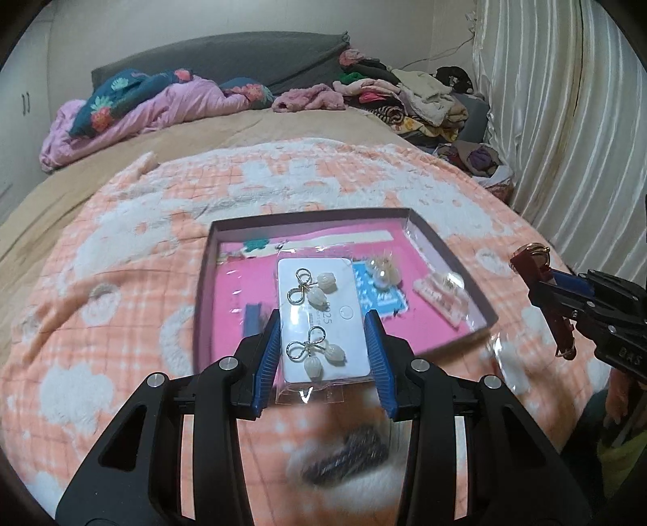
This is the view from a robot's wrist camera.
[request] Estimate depth: pixel (174, 207). (Unit: cm) Roughly is fine.
[reply] 39cm.
[request] Estimate depth: pixel (231, 89). (Unit: cm) Roughly is fine.
[reply] 112cm.
[request] Estimate depth: pixel (508, 369). (Unit: cm) Roughly is fine.
[reply] 20cm.
[request] Estimate depth: pixel (447, 115). (Unit: cm) Roughly is fine.
[reply] 137cm.
[request] Estimate depth: pixel (462, 247). (Unit: cm) Roughly is fine.
[reply] 37cm.
[request] Estimate depth: pixel (476, 96). (Unit: cm) Roughly is fine.
[reply] 136cm.
[request] Camera-to-pixel (318, 90) range in cm? Roughly is fine.
[reply] 129cm.
